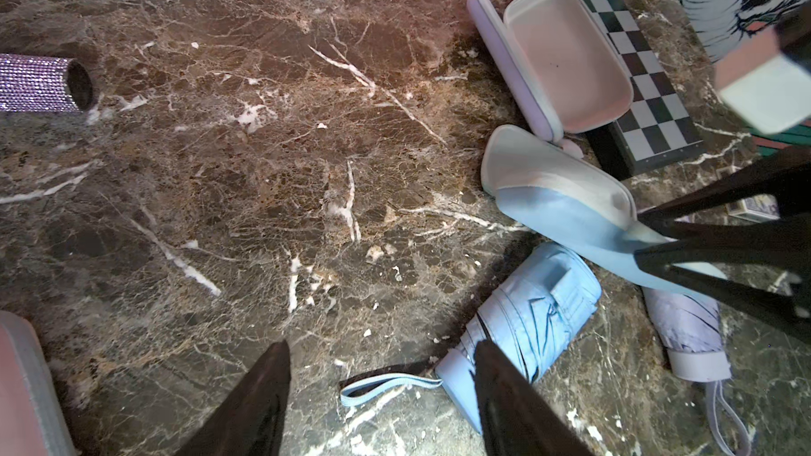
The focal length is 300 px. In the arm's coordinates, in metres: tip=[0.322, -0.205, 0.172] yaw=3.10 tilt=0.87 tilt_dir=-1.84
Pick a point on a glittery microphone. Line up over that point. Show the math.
Glittery microphone: at (35, 74)
Where the gripper would land: (325, 327)
Offset right in the picture ≈ -0.213 m
Offset up in the picture ≈ 0.156 m
Picture right, in the arm's axes = (cos(yaw), sin(yaw)) = (cos(3.10), sin(3.10)) = (-0.999, 0.042)
Picture up, in the arm's axes = (-sin(yaw), cos(yaw)) = (-0.042, -0.999)
Move = offset right × picture right + offset up × picture up = -0.213 × (-0.999, 0.042) + 0.156 × (-0.042, -0.999) = (0.206, -0.165) m
Target = tip + move = (0.322, -0.205) + (0.206, -0.165) = (0.528, -0.370) m
Distance to move = √(0.206² + (-0.165)²) = 0.264 m
Lined up to begin with (within 0.02 m)? 0.264 ≥ 0.02, so no
